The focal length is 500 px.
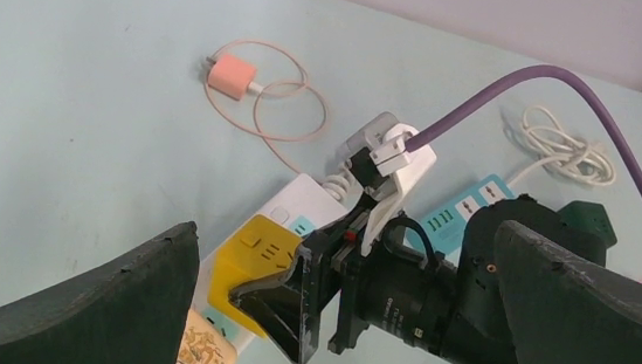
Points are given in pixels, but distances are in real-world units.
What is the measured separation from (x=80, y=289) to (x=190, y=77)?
1.686 feet

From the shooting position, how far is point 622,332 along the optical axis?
0.08 m

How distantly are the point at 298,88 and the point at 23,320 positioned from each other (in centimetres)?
56.6

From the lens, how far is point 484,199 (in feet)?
1.99

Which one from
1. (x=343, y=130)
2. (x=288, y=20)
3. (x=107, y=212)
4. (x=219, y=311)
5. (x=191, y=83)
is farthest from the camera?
(x=288, y=20)

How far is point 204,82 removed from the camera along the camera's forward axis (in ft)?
1.92

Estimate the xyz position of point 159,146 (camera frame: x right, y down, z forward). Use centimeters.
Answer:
(-16.4, -3.6, 52.3)

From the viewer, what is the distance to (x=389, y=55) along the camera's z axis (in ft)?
2.40

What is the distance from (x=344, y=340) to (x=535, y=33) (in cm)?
71.0

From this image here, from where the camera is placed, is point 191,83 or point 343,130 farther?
point 343,130

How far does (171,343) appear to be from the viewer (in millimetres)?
129

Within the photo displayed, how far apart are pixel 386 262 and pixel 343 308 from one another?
0.04 meters

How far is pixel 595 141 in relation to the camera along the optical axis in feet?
2.65

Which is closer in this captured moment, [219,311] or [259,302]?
[259,302]

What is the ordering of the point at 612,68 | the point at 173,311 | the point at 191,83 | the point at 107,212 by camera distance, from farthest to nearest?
the point at 612,68, the point at 191,83, the point at 107,212, the point at 173,311

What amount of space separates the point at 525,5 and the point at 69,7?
0.65 meters

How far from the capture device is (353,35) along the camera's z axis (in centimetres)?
72.5

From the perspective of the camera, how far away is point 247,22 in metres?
0.66

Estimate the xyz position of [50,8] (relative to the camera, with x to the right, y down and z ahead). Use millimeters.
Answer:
(-297, -191, 564)

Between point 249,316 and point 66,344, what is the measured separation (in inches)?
11.71

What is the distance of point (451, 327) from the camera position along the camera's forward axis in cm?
29.2

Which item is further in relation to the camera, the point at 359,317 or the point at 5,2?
the point at 5,2

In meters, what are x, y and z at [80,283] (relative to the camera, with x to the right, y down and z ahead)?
(-0.047, 0.020, 0.101)
